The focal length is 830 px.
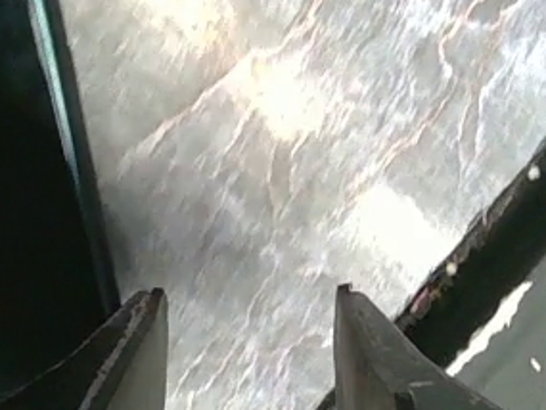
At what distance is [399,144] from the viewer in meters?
0.17

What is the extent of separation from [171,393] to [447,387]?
0.08 metres

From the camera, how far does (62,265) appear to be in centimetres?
14.5

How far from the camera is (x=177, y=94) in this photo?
146mm

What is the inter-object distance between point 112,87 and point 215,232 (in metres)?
0.04

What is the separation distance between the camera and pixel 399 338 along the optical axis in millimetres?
119

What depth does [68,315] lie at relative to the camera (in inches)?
5.81

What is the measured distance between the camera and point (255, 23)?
14.8 centimetres

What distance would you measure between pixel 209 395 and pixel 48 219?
0.05 meters

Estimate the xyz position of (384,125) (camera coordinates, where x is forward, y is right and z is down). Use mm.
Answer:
(167, 22, -16)

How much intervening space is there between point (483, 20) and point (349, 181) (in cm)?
4.3

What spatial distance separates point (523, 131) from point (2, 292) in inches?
4.49

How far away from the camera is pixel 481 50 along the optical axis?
17.2cm

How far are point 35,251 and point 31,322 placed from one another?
13 mm

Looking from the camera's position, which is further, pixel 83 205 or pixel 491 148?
pixel 491 148

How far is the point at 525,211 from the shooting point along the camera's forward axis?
0.643ft

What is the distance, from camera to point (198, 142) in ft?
0.49

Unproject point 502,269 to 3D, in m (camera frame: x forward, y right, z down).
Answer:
(0.195, 0.054, 0.015)

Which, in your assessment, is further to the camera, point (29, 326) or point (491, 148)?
point (491, 148)

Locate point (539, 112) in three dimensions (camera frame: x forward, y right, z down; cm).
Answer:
(18.4, 5.9, -2.0)
